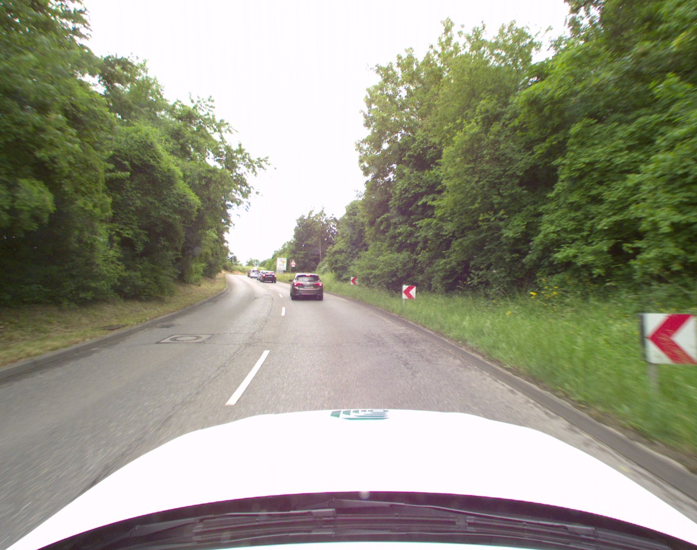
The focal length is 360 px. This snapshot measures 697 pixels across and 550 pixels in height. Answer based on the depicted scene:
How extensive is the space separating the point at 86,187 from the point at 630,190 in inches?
463

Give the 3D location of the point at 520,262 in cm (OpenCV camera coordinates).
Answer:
(501, -35, 1035)

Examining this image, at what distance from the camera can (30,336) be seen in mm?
7907

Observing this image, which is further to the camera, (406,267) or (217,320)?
(406,267)

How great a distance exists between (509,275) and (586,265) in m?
2.46

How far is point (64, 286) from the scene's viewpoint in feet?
33.8

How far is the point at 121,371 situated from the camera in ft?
18.7

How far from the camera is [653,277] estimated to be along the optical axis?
6.68 m

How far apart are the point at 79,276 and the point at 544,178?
1427cm

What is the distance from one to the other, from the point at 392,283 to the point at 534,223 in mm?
9344

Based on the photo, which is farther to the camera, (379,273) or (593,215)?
(379,273)

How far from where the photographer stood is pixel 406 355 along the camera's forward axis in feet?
22.2

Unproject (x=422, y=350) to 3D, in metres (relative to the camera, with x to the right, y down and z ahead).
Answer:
(1.49, 1.49, 7.17)

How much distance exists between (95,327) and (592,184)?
1256cm

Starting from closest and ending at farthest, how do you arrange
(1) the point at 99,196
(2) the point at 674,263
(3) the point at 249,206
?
(2) the point at 674,263 → (1) the point at 99,196 → (3) the point at 249,206

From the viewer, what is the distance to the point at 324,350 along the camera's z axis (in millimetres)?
7141

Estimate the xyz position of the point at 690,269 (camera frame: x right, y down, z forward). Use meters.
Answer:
(5.64, -0.08, 5.83)

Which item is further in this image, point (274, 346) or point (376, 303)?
point (376, 303)

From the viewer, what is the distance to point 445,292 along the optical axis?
15.1m

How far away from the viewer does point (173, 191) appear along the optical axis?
519 inches

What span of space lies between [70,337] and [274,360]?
481cm

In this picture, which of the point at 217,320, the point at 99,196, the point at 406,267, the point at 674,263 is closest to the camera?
the point at 674,263

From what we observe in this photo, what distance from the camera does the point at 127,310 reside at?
12.4m
